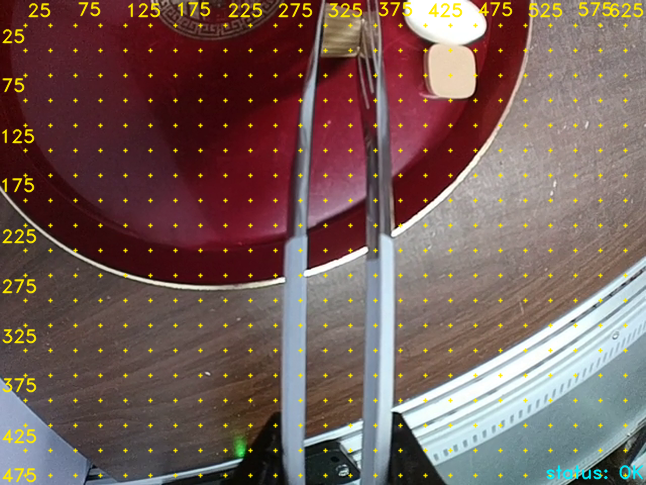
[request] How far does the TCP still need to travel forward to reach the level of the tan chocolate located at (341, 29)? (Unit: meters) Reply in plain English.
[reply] Counting only the direction the gripper points, the tan chocolate located at (341, 29) is ahead of the jaw tips by 0.089m.
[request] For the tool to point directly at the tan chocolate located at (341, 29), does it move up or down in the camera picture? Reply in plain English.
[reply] In the wrist camera image, pointing straight at the tan chocolate located at (341, 29) requires the gripper to move up.
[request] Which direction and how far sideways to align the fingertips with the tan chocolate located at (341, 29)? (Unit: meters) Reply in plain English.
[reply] The lateral shift required before the jaws line up with the tan chocolate located at (341, 29) is 0.002m right.
